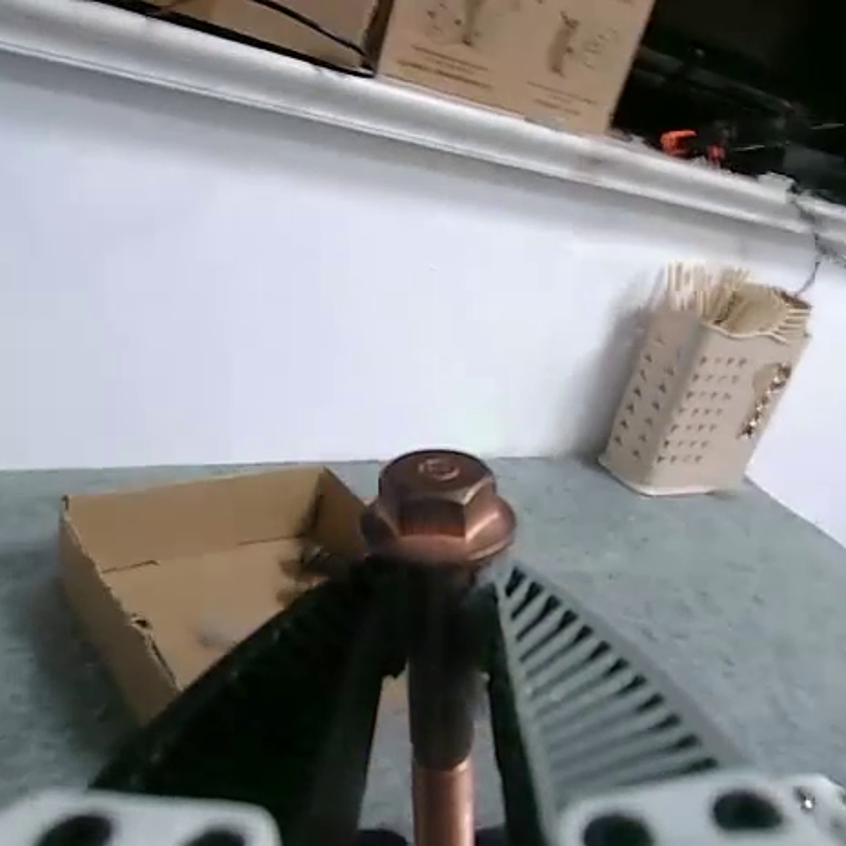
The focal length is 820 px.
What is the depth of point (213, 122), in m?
0.47
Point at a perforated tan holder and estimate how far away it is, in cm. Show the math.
Pixel: (703, 392)
Opposite edges: (666, 494), (728, 334)
Apparent size = √((728 − 666)² + (494 − 334)²) = 172 px
Real size ≈ 15.0 cm
Distance from the camera = focal length × real size / apparent size = 820 × 15.0 / 172 = 71.5 cm
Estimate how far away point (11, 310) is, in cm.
45.9
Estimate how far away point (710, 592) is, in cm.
58.9
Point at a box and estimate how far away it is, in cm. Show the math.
Pixel: (177, 572)
Opposite edges: (84, 626), (288, 468)
Apparent size = √((288 − 84)² + (626 − 468)²) = 258 px
Real size ≈ 13.9 cm
Distance from the camera = focal length × real size / apparent size = 820 × 13.9 / 258 = 44.2 cm
